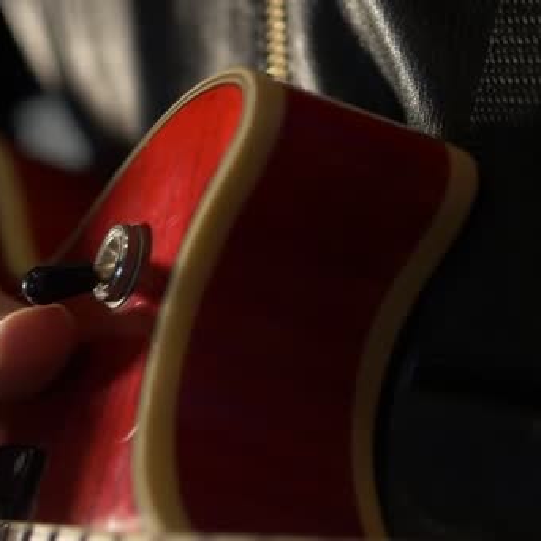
Straight-line distance, the guitar toggle switch near (x=97, y=272) to the black switch tip near (x=59, y=282)?
around 0.8 cm

Give me the range from the camera to the black switch tip near (x=59, y=282).
around 36.2 cm

Tell me the distance from the viewpoint to the guitar toggle switch near (x=97, y=272).
around 36.3 cm

What's the depth to the spot at (x=459, y=160)?
around 34.9 cm

Checking: how far is the spot at (x=337, y=312) from my camera right now?
around 34.4 cm

Distance of the spot at (x=276, y=195) from the lens?
around 33.8 cm

